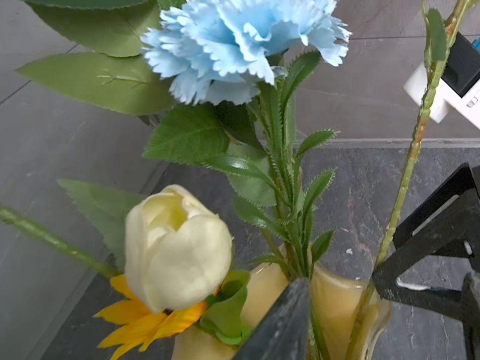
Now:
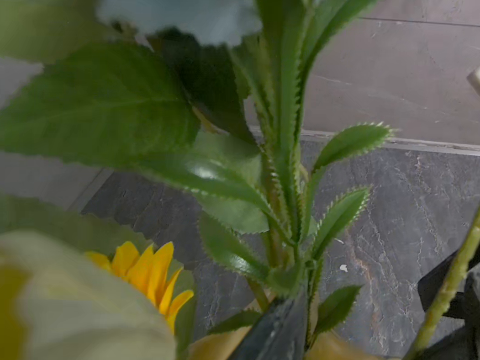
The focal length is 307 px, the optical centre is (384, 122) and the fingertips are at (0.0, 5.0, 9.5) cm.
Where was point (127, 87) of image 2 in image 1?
[193, 123]
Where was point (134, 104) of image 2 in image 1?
[197, 132]
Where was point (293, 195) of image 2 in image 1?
[286, 175]
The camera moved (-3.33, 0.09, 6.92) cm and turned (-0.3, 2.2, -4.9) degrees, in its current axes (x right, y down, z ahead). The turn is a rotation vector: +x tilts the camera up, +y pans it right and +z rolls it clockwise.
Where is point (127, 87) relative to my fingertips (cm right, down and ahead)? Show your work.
Same point in image 1: (193, 123)
Lens distortion: small
Without the rotation = (193, 123) rotated by (0.3, -2.2, 4.9) degrees = (177, 104)
Disparity in x = 177 − 127 = 50 px
Pixels from centre = 177 − 384 = -207 px
Depth = (focal length × move right − pixels from centre × move ahead) ÷ disparity = (307 × (-3.33) − (-207) × 6.92) ÷ 50 = (-1022.31 − (-1432.44)) ÷ 50 = 410.13 ÷ 50 = 8.2 cm
Right of the camera = (x − centre x) × depth ÷ focal length = (127 − 384) × 8.2 ÷ 307 = -6.9 cm
Down from the camera = (y − centre y) × depth ÷ focal length = (87 − 122) × 8.2 ÷ 307 = -0.9 cm
From the fingertips = (right, down, depth) − fingertips = (-6.9, -0.9, 8.2) − (0.0, 5.0, 9.5) = (-6.9, -5.9, -1.3) cm
Between the fingers? no
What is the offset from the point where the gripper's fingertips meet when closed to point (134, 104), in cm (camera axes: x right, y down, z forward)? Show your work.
Same point in image 1: (197, 132)
Lens distortion: small
Without the rotation = (197, 132) rotated by (0.3, -2.2, 4.9) degrees = (180, 114)
Disparity in x = 180 − 134 = 46 px
Pixels from centre = 180 − 384 = -204 px
Depth = (focal length × move right − pixels from centre × move ahead) ÷ disparity = (307 × (-3.33) − (-204) × 6.92) ÷ 46 = (-1022.31 − (-1411.68)) ÷ 46 = 389.37 ÷ 46 = 8.5 cm
Right of the camera = (x − centre x) × depth ÷ focal length = (134 − 384) × 8.5 ÷ 307 = -6.9 cm
Down from the camera = (y − centre y) × depth ÷ focal length = (104 − 122) × 8.5 ÷ 307 = -0.5 cm
From the fingertips = (right, down, depth) − fingertips = (-6.9, -0.5, 8.5) − (0.0, 5.0, 9.5) = (-6.9, -5.5, -1.0) cm
Between the fingers? no
